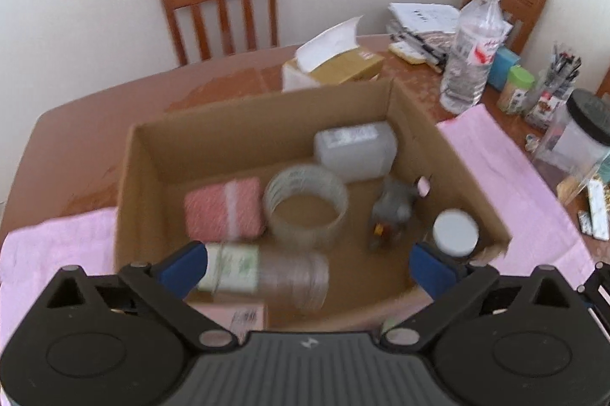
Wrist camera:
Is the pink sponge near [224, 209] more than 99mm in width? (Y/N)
N
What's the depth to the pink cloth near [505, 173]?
Approximately 385mm
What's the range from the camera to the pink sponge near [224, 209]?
Approximately 309mm
